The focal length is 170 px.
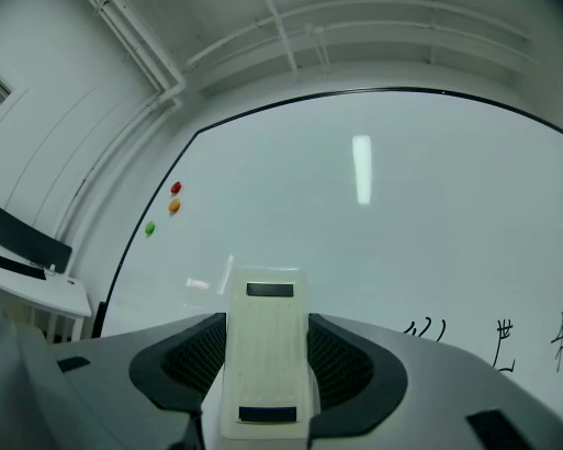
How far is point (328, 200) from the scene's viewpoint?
0.173 m

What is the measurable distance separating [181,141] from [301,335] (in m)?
1.872

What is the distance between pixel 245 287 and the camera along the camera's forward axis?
0.339ft

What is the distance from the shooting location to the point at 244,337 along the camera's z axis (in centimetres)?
9.2

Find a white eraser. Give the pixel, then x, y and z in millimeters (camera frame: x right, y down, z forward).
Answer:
[269, 351], at (-7, 81, 90)

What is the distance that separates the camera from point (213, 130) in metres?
0.402

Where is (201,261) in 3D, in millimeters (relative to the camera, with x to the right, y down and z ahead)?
(-104, 48, 198)

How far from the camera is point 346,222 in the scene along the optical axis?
15.5 centimetres

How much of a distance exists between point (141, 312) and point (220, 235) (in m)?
0.198

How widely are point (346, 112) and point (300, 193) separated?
176 mm

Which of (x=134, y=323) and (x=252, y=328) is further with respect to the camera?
(x=134, y=323)

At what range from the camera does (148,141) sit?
4.498 feet

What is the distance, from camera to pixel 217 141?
1.157 feet

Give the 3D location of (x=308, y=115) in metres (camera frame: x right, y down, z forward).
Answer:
(0.050, -0.195, 0.265)

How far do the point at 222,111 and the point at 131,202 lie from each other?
1253mm

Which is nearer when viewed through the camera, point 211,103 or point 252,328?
point 252,328

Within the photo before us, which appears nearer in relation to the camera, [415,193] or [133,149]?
[415,193]

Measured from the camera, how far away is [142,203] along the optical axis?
1101mm
